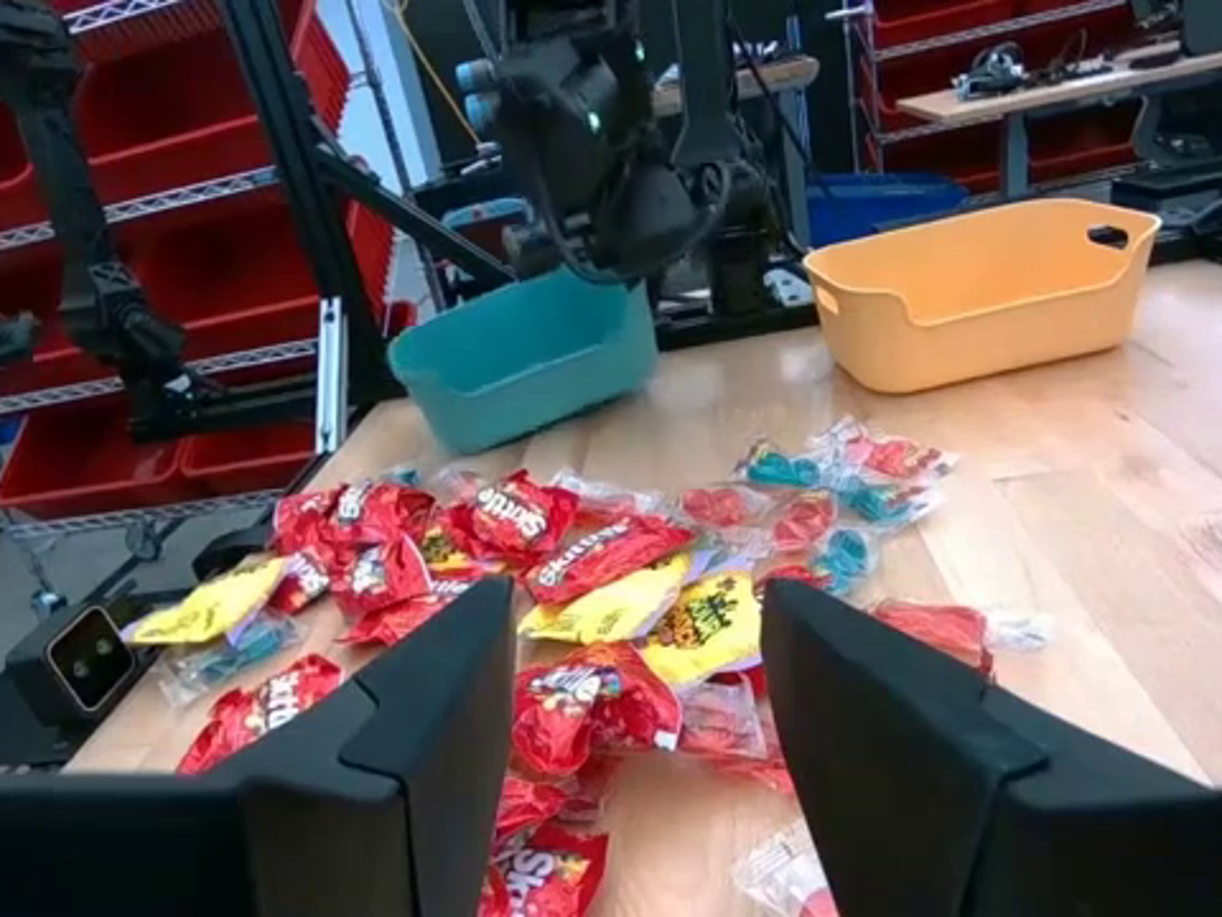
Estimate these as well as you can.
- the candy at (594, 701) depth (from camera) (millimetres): 291
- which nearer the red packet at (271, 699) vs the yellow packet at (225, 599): red packet
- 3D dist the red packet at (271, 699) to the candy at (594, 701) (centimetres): 17.3
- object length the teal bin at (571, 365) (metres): 0.187
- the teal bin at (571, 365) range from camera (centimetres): 61.2
